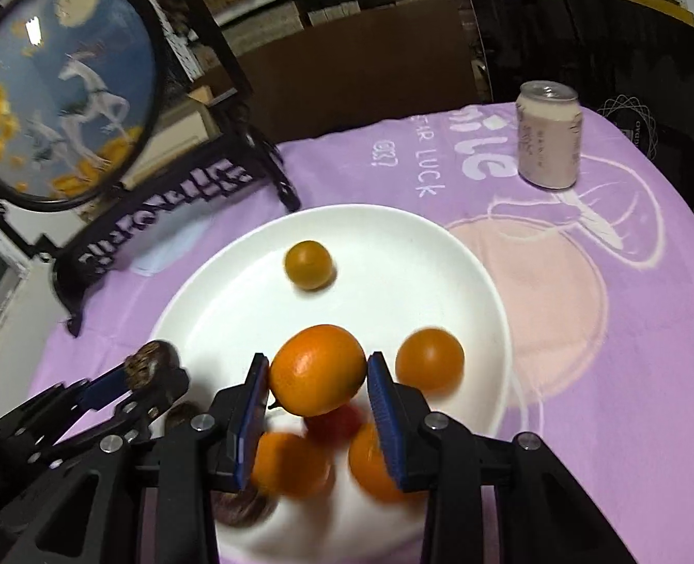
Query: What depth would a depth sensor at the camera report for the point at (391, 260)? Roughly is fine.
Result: ~0.23 metres
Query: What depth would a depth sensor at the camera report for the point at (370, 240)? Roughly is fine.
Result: ~0.24 metres
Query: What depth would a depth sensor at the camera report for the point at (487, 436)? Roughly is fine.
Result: ~0.12 metres
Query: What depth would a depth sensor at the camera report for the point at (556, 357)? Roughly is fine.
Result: ~0.16 metres
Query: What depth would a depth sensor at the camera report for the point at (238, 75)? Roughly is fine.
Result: ~0.28 metres
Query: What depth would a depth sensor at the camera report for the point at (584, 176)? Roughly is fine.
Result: ~0.24 metres
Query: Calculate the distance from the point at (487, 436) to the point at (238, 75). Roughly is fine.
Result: ~0.37 metres
